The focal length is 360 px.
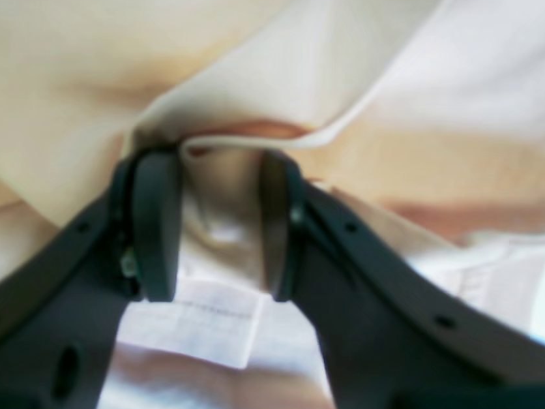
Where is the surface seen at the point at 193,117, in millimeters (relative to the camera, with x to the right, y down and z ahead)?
(-26, -29, 114)

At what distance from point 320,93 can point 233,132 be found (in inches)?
1.24

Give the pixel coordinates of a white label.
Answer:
(191, 331)

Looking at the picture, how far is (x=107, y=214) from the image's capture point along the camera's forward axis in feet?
0.272

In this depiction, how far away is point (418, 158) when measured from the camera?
135mm

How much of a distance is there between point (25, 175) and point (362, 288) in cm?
11.6

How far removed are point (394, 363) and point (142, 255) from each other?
5.8 cm

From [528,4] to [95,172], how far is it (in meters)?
0.156

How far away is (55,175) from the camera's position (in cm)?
11.6

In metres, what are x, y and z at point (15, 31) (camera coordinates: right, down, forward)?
(-0.085, -0.058, 0.105)

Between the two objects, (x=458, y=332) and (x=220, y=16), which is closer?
(x=458, y=332)

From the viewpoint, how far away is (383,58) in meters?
0.120

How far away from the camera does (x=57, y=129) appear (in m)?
0.115

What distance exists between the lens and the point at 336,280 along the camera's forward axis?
81 millimetres

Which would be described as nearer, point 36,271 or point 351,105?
point 36,271

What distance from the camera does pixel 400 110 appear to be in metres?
0.130

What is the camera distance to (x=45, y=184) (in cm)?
11.6
